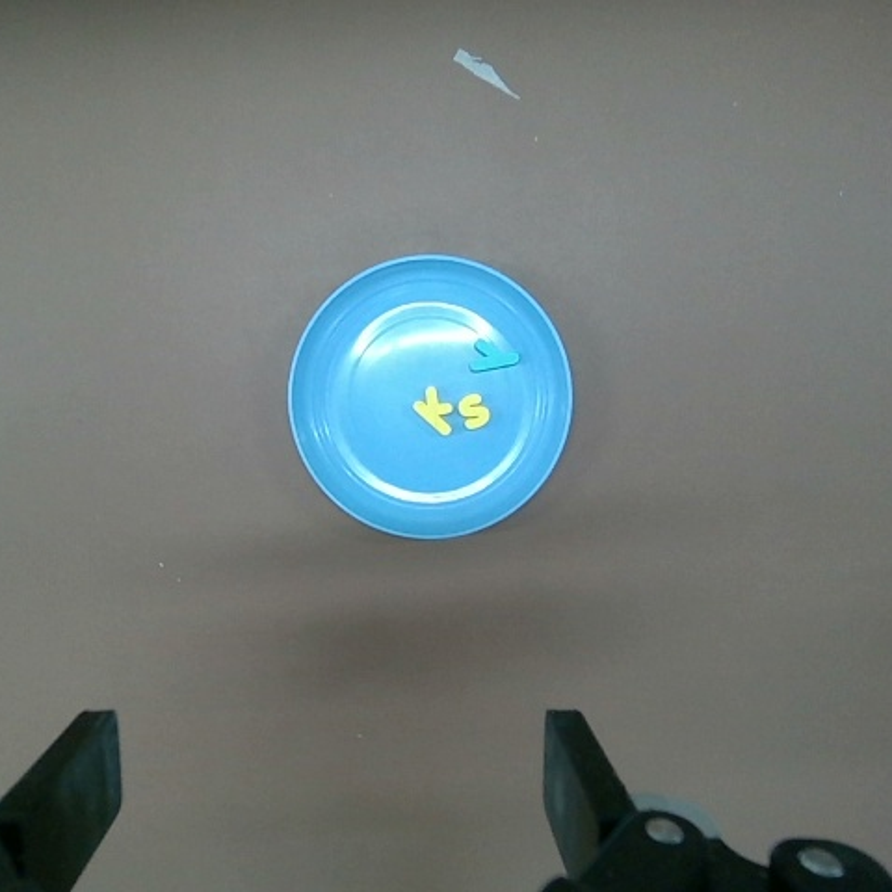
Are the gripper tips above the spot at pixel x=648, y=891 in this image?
Yes.
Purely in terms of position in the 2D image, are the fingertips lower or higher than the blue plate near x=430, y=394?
Lower.
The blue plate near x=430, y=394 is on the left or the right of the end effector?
Right.
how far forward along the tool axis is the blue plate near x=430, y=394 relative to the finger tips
Approximately 36.3 centimeters.
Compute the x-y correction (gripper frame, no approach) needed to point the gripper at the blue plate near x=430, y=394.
Right by 4.6 centimeters; up by 7.3 centimeters.
